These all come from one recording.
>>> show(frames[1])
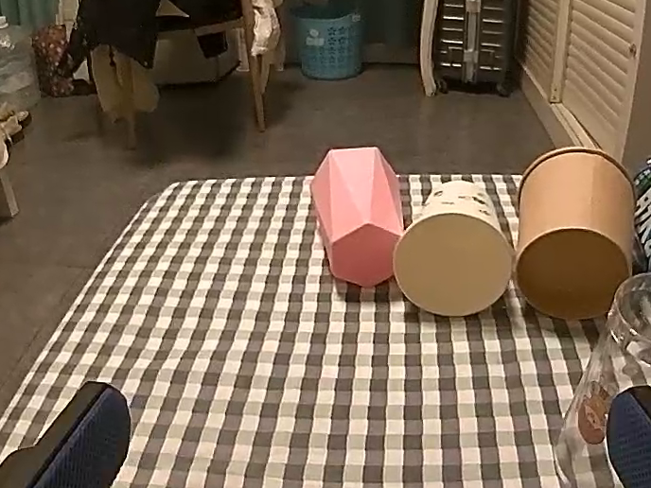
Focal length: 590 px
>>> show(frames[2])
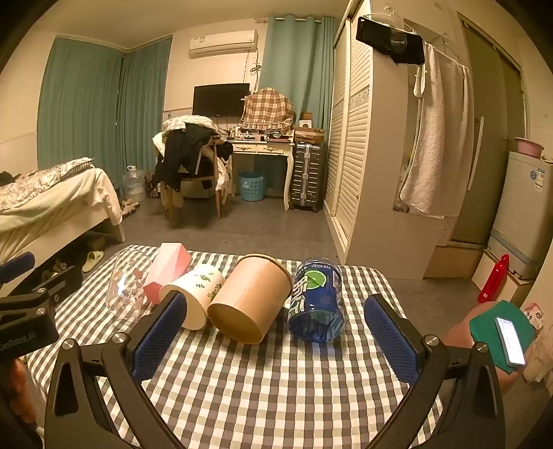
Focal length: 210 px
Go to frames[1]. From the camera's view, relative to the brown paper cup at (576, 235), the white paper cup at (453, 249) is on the left.
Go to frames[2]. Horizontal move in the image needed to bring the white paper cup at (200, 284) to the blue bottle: right.
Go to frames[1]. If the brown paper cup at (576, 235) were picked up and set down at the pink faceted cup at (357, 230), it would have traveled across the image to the left.
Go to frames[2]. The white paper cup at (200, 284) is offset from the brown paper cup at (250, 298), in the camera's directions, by 2.7 inches to the left, 0.2 inches up and 1.2 inches forward.
